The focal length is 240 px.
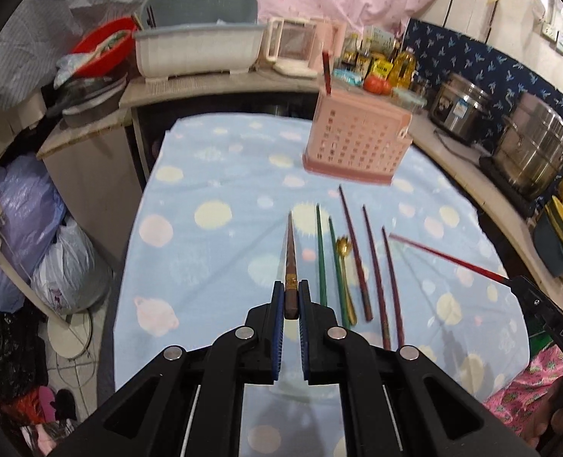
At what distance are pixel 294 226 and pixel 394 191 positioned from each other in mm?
238

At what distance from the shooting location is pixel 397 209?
0.387 m

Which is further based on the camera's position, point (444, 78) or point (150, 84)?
point (444, 78)

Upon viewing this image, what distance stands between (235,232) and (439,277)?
31.0 cm

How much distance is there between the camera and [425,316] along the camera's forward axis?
0.252 m

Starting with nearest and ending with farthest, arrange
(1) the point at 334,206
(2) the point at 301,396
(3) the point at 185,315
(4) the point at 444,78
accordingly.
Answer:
1. (2) the point at 301,396
2. (3) the point at 185,315
3. (1) the point at 334,206
4. (4) the point at 444,78

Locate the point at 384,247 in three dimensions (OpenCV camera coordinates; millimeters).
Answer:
(152, 28, 323)

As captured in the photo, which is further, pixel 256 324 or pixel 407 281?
pixel 407 281

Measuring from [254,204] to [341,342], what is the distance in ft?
0.937

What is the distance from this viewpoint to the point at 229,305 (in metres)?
0.236

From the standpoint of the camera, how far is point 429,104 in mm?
879

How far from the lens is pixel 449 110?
0.665 metres

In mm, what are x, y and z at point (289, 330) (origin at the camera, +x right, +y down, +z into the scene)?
(7, 106, 227)

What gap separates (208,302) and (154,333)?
0.228 feet

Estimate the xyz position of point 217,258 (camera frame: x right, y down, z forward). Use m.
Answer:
(-0.076, 0.036, 0.270)

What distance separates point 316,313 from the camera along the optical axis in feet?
0.290

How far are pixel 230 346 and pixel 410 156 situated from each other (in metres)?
0.673

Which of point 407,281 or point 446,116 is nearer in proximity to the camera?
point 407,281

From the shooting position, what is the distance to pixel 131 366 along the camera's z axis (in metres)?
0.162

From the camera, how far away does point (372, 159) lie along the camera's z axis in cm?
39.3

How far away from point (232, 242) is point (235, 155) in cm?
19.9

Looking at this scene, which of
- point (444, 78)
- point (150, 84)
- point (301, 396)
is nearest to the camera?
point (301, 396)

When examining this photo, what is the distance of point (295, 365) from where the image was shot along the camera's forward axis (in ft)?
0.665
